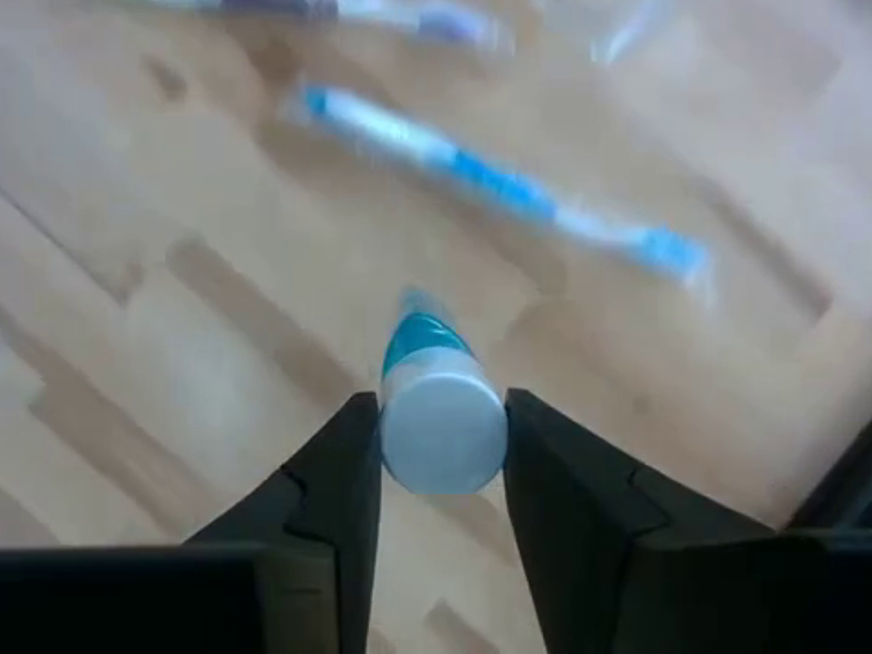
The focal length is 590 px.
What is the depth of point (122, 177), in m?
0.251
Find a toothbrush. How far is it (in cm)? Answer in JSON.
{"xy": [338, 111], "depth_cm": 25.5}
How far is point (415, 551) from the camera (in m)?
0.250
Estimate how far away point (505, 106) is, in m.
0.263
